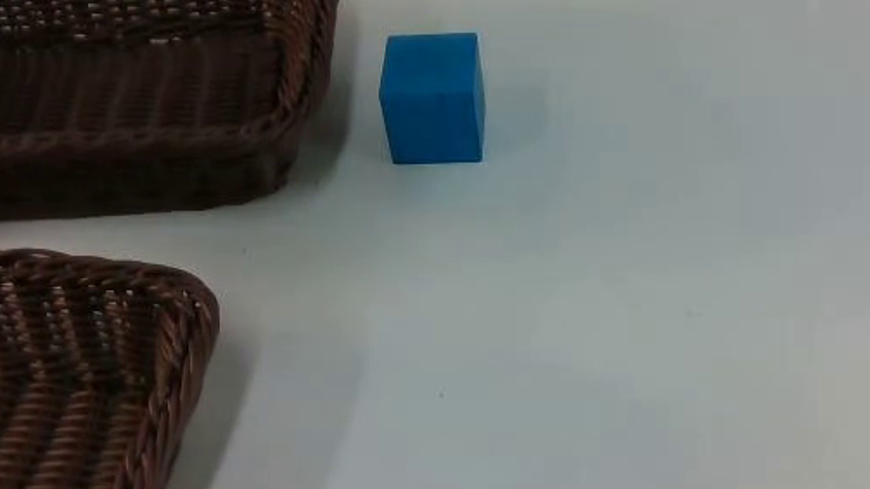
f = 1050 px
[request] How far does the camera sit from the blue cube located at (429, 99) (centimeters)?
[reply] 53.7 cm
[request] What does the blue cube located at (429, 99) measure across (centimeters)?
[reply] 5.4 cm
